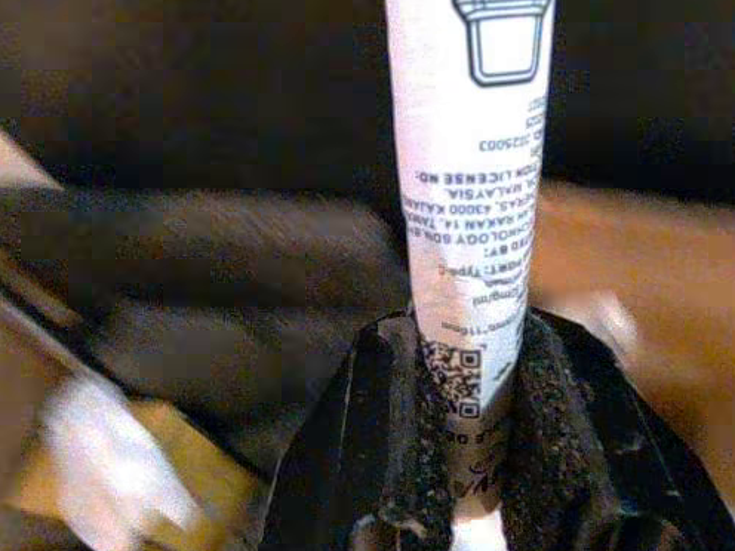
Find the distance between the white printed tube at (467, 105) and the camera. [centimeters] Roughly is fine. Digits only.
6

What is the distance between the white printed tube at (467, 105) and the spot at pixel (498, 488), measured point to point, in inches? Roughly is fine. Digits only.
2

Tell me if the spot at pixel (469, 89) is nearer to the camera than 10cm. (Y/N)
Y.

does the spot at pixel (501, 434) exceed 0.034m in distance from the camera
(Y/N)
Y.

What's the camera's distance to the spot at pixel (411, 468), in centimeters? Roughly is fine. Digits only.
6

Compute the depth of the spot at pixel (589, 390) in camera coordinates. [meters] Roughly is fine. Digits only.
0.07

